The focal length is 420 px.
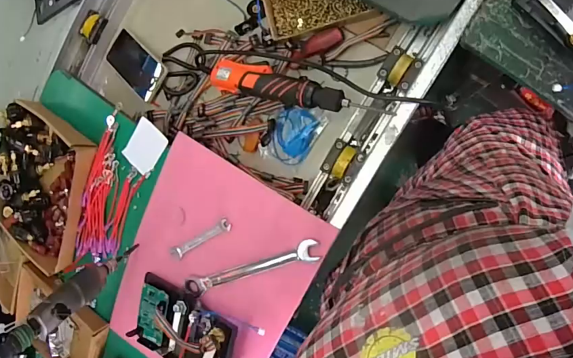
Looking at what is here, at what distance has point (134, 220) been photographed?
65.7 centimetres

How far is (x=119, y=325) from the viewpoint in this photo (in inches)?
26.63

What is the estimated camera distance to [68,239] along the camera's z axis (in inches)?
25.66

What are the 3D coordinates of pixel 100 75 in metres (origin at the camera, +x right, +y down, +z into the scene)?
(-0.382, -0.201, 0.758)

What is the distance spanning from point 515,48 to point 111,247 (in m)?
0.705

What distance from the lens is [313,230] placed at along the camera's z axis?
577 mm

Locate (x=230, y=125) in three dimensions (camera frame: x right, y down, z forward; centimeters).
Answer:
(-9.5, -8.7, 68.7)

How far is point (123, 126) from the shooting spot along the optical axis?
65.7 cm

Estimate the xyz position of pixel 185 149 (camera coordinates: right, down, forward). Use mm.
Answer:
(-155, -44, 621)

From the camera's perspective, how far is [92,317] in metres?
0.711

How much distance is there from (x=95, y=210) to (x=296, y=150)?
0.367m

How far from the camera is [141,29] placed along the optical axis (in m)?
0.729

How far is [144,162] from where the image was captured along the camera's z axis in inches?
25.25

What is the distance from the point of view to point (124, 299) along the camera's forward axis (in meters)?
0.673
